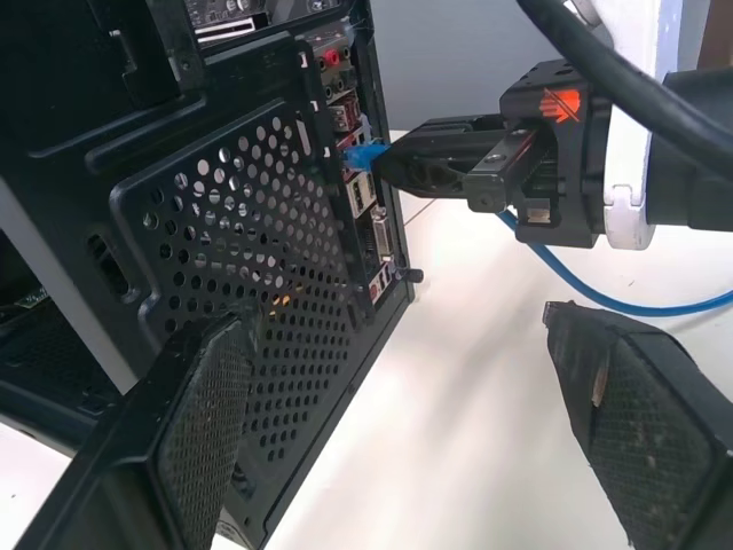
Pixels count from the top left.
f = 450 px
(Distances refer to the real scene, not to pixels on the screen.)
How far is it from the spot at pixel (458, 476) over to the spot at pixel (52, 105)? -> 219 mm.
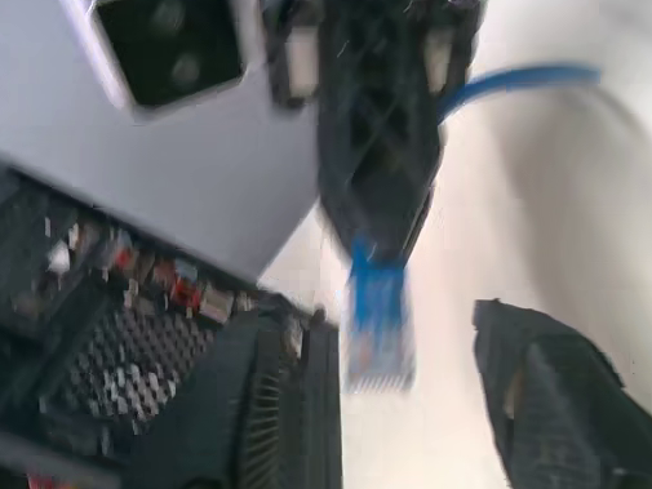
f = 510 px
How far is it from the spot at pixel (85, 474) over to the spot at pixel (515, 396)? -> 220 mm.
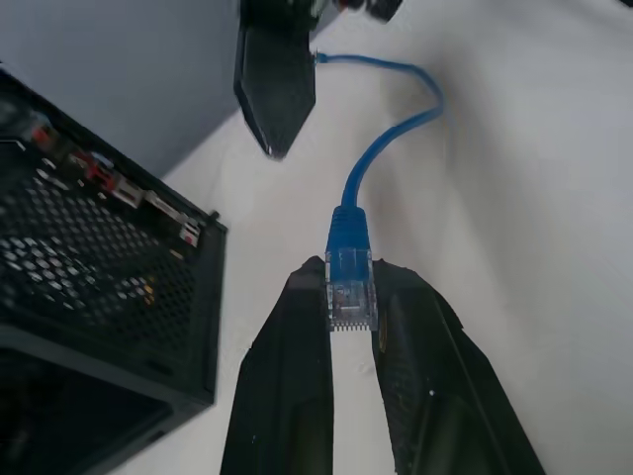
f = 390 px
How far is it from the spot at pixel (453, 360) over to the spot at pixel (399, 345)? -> 10 mm.
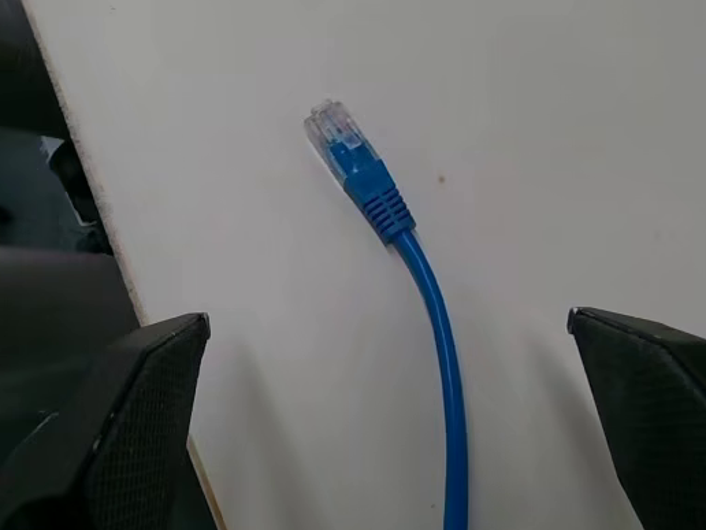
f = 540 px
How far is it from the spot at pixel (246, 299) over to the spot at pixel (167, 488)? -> 72 mm.
